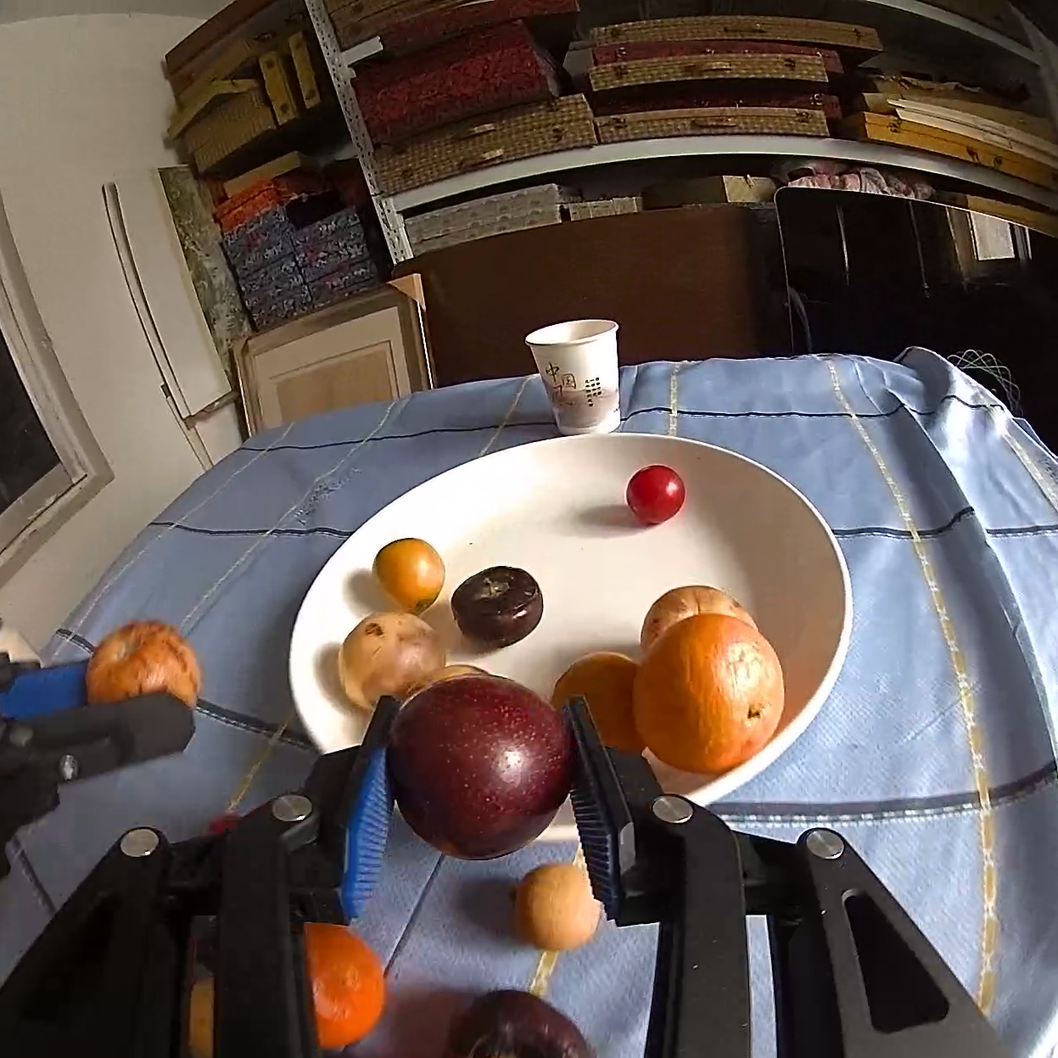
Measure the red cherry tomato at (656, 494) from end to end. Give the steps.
Actual size ≈ 3.2 cm
Opposite edges: (641, 468), (670, 519)
Size in the image = sqrt((670 - 641)^2 + (519 - 468)^2) = 59 px
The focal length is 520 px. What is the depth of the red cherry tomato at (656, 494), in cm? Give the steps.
Distance from the camera = focal length * actual size / size in the image = 520 * 3.2 / 59 = 28.2 cm
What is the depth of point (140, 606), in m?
0.38
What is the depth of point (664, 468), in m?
0.27
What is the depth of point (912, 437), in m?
0.28
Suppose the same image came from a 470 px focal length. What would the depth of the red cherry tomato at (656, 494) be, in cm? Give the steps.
Distance from the camera = focal length * actual size / size in the image = 470 * 3.2 / 59 = 25.5 cm
